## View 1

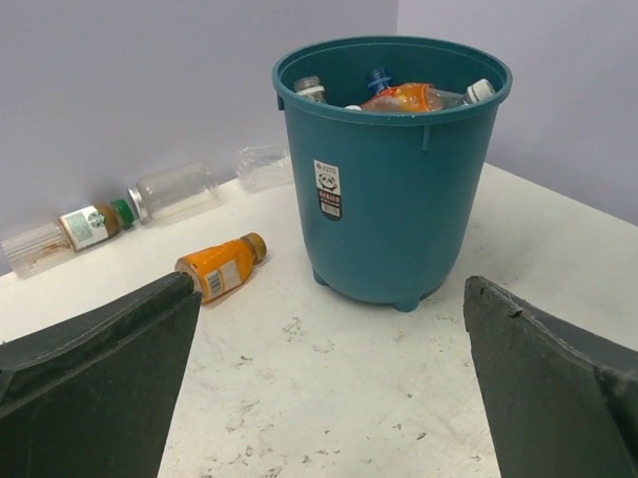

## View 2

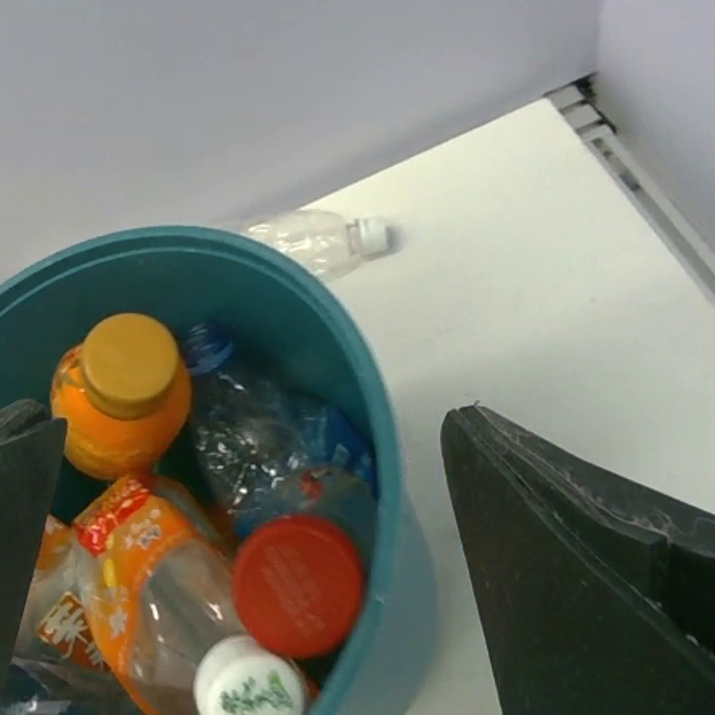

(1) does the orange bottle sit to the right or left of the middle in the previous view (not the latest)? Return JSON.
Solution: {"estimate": "left"}
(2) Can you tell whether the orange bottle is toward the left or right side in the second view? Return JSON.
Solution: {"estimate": "left"}
